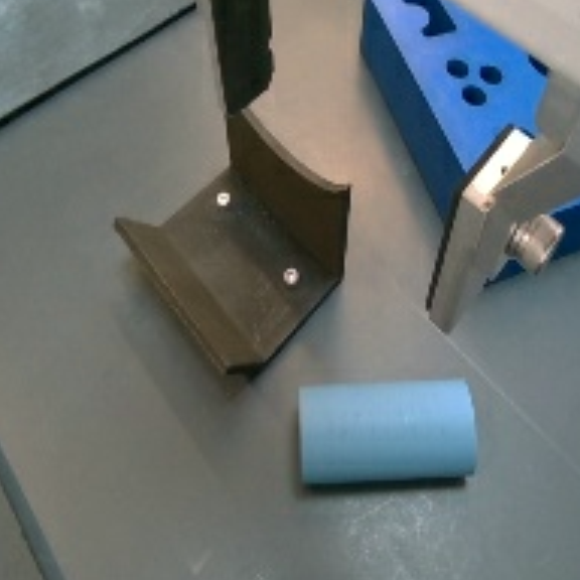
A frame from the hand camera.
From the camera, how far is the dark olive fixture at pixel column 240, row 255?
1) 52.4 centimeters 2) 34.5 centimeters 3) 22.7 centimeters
2
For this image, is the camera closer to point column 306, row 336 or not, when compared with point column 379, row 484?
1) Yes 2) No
2
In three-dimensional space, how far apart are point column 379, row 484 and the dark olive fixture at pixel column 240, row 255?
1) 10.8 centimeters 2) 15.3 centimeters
2
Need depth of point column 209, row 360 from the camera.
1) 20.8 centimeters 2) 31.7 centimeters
2
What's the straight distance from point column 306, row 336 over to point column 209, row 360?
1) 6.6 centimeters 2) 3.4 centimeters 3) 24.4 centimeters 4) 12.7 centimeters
1
